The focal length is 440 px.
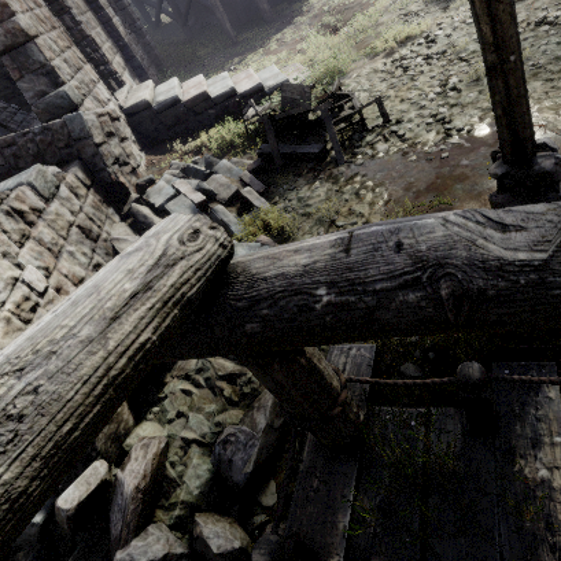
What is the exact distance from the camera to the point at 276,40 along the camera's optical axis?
18.5 m

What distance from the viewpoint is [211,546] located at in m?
3.73

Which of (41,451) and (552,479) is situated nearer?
(41,451)

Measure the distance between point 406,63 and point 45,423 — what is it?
1046 cm

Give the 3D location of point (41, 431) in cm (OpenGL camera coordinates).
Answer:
(-63, -39, -128)

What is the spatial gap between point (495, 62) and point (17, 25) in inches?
347

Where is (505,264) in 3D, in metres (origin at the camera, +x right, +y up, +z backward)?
(0.81, 0.06, -1.54)

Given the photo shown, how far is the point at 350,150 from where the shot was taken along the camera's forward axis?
26.1ft

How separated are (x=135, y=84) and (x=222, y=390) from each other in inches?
512

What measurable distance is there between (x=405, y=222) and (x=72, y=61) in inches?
422

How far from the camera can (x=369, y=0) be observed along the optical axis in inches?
599

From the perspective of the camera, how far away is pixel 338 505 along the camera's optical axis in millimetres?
3561

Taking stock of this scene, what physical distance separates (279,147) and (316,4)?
13627 millimetres

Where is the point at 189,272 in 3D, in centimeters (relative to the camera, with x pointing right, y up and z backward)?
(-37, 5, -187)

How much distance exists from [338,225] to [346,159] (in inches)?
74.9

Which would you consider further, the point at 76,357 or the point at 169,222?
the point at 169,222

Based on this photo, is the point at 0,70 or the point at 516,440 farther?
the point at 0,70

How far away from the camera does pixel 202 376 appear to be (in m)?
5.05

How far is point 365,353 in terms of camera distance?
14.6ft

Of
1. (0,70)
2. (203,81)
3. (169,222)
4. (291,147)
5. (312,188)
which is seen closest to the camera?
(169,222)

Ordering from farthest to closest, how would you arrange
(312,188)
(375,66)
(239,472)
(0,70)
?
(0,70) > (375,66) > (312,188) > (239,472)

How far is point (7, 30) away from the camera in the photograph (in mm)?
8084

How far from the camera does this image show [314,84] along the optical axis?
430 inches
